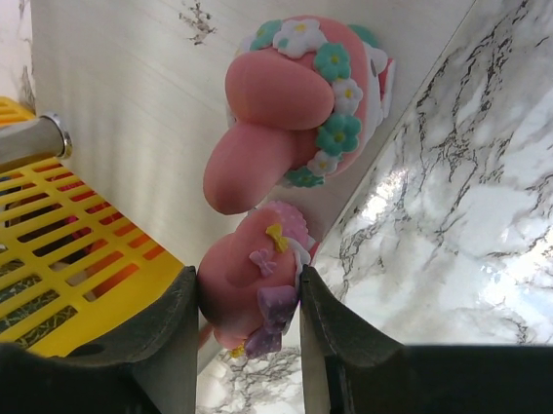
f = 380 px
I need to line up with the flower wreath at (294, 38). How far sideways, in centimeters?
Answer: right 1.2 cm
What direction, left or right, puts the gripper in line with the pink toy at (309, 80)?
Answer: right
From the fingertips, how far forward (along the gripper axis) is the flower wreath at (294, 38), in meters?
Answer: approximately 0.010 m
